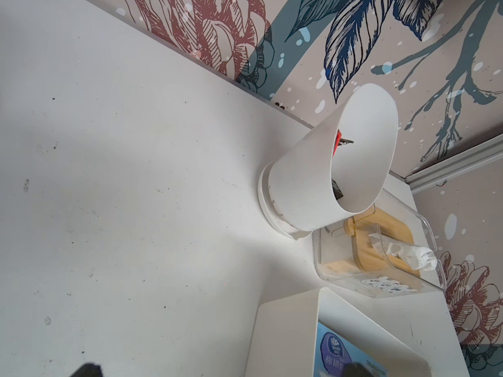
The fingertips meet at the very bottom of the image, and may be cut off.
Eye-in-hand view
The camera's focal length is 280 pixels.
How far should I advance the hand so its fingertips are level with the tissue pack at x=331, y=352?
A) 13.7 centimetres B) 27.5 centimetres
A)
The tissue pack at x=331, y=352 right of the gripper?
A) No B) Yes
B)
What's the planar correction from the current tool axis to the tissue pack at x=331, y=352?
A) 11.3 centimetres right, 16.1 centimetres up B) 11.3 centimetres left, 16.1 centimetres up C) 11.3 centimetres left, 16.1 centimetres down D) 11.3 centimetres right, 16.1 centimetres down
D)
